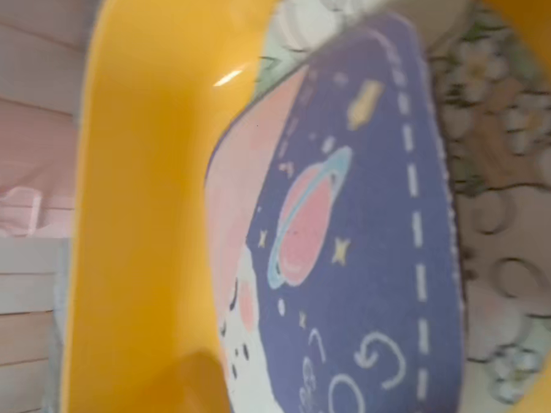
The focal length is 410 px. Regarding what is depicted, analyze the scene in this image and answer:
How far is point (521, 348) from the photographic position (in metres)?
0.109

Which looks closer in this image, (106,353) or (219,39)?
(219,39)

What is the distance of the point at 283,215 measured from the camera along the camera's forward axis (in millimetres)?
107

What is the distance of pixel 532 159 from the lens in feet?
0.366

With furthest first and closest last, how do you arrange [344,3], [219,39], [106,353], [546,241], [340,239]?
[106,353]
[219,39]
[344,3]
[546,241]
[340,239]

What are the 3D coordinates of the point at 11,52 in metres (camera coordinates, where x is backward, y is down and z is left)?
(-0.487, -0.144, 0.262)

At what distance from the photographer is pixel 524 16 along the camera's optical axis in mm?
119

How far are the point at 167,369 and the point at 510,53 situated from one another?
229 mm

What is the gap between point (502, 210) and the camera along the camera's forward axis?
11.6 cm

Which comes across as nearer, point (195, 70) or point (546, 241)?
point (546, 241)

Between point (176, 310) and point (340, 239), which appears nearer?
point (340, 239)

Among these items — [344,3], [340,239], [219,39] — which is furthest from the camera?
[219,39]

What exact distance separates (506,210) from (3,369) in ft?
2.038

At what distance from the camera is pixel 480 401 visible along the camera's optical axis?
0.379 ft

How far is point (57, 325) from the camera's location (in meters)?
0.565

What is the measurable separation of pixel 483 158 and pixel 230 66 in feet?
0.481

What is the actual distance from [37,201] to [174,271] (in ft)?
0.479

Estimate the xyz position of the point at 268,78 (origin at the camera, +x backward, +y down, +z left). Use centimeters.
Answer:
(-19.0, -5.2, 0.1)

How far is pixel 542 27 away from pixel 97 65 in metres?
0.191

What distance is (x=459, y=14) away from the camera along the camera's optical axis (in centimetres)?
12.7

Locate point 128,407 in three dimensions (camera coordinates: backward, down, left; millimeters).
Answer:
(-237, 104, 78)

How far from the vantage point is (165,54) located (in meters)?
0.218

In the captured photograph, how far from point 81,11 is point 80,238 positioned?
368mm
